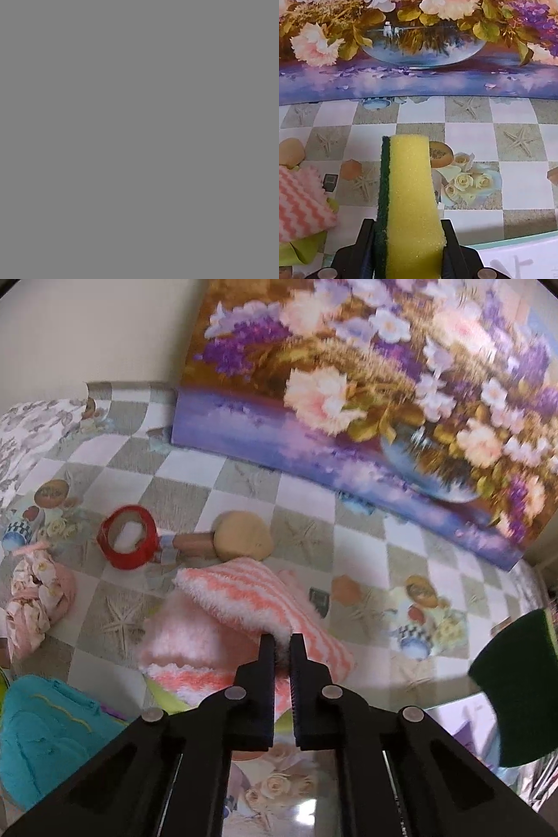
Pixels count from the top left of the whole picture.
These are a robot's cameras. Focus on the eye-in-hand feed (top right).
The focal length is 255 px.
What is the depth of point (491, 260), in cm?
23.6
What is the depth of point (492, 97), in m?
0.358
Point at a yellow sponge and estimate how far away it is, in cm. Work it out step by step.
Pixel: (407, 219)
Opposite edges: (376, 222), (440, 222)
Size in the image = 440 - 376 = 64 px
Physical size ~ 2.7 cm
Distance = focal length * physical size / size in the image = 255 * 2.7 / 64 = 10.8 cm
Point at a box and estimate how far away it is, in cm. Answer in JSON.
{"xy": [543, 261], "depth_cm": 22.5}
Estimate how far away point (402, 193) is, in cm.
11.6
